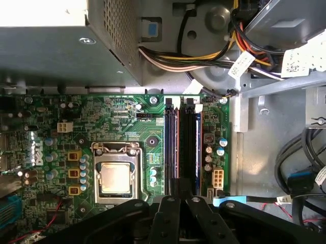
(1) Along the viewing direction, how far away is the green motherboard at (x=127, y=116), in millimeters?
Solution: 211
(2) Along the viewing direction, how far away is the silver processor socket at (x=116, y=177), in millimeters?
Solution: 209
(3) Along the viewing direction, how far away is the power-supply box at (x=51, y=46), in millimeters?
Solution: 86
(4) Along the viewing direction, how far away is the spot at (x=33, y=28), in millimeters?
Solution: 69
(5) Along the viewing direction, how far away is the spot at (x=316, y=53), in millimeters?
Solution: 96
(6) Along the viewing direction, how far away is the spot at (x=102, y=52), in millimeters?
Solution: 96
(7) Depth estimate for the spot at (x=12, y=211), please. (Unit: millimeters)
Solution: 206
